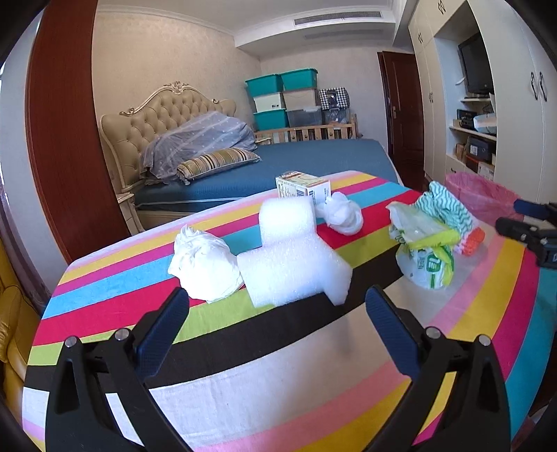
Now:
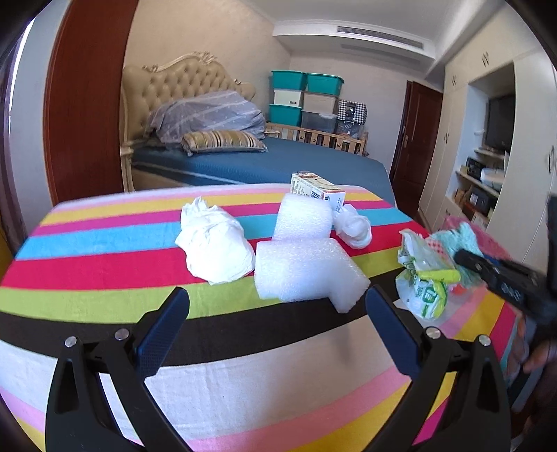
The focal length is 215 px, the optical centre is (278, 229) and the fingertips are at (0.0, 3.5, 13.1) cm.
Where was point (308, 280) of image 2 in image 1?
[294, 280]
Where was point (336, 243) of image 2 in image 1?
[316, 238]
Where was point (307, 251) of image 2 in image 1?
[286, 254]
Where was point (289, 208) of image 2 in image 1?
[267, 214]
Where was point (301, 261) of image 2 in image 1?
[283, 264]
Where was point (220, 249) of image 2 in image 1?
[206, 269]
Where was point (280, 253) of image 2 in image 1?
[260, 261]
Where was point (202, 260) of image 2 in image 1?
[196, 282]
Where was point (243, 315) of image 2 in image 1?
[241, 325]
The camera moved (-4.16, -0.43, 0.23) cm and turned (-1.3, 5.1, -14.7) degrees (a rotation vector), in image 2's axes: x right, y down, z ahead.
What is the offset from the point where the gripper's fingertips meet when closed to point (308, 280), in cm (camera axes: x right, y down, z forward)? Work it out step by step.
In image 1: (294, 280)
Lens distortion: small
Corrected for the turn = (294, 280) rotated by (1.3, -5.1, 14.7) degrees = (262, 275)
Parallax in x = 262 − 308 = -46 px
Pixels from centre = 262 − 278 = -16 px
Depth = (focal length × move right − pixels from centre × move ahead) ÷ parallax = (215 × (-4.16) − (-16) × 0.23) ÷ (-46) = (-894.4 − (-3.68)) ÷ (-46) = -890.72 ÷ (-46) = 19.4 cm
Right of the camera = (x − centre x) × depth ÷ focal length = (308 − 278) × 19.4 ÷ 215 = 2.7 cm
Down from the camera = (y − centre y) × depth ÷ focal length = (280 − 229) × 19.4 ÷ 215 = 4.6 cm
From the fingertips = (right, down, depth) − fingertips = (2.7, 4.6, 19.4) − (0.0, 3.5, 13.1) = (2.7, 1.1, 6.3) cm
Between the fingers? no
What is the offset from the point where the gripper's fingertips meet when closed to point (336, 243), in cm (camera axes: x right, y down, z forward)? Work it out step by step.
In image 1: (316, 238)
Lens distortion: small
Corrected for the turn = (316, 238) rotated by (1.3, -5.1, 14.7) degrees = (294, 240)
Parallax in x = 294 − 336 = -42 px
Pixels from centre = 294 − 278 = 16 px
Depth = (focal length × move right − pixels from centre × move ahead) ÷ parallax = (215 × (-4.16) − 16 × 0.23) ÷ (-42) = (-894.4 − 3.68) ÷ (-42) = -898.08 ÷ (-42) = 21.4 cm
Right of the camera ≈ 5.9 cm
Down from the camera ≈ 1.5 cm
From the fingertips = (right, down, depth) − fingertips = (5.9, 1.5, 21.4) − (0.0, 3.5, 13.1) = (5.9, -2.0, 8.3) cm
Between the fingers? no
